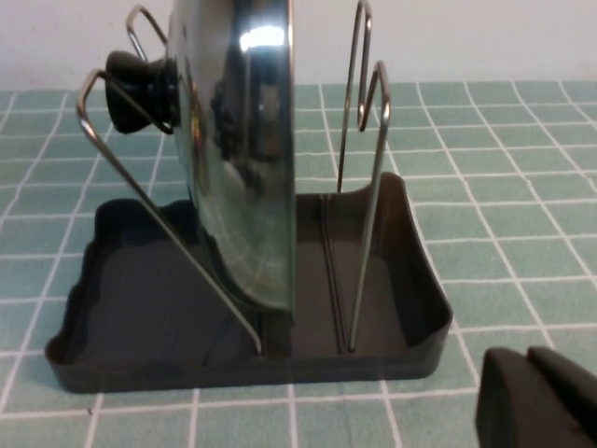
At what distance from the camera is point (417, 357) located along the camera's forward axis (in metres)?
0.36

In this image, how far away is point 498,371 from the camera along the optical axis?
0.348 ft

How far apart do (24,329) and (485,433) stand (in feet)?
1.23

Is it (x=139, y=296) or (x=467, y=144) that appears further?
(x=467, y=144)

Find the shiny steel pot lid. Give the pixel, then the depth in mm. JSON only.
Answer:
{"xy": [238, 159], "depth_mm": 220}

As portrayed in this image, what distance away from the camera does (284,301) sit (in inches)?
10.90

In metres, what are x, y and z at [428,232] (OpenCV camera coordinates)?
(0.116, -0.003, 0.497)

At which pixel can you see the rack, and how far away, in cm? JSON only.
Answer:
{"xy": [130, 308], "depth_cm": 42.1}

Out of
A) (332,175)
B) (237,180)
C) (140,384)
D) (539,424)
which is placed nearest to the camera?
(539,424)

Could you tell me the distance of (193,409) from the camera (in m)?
0.36

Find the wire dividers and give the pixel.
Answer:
[369, 188]

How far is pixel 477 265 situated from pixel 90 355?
304mm

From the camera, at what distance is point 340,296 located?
1.424 feet

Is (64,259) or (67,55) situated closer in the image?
(64,259)

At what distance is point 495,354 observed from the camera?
0.11 metres

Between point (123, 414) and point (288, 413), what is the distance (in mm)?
103

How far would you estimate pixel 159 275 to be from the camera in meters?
0.45

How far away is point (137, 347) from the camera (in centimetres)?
39.5

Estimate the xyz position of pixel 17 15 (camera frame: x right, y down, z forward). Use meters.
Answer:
(-0.307, -0.242, 0.625)

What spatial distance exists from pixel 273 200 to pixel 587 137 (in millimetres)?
526
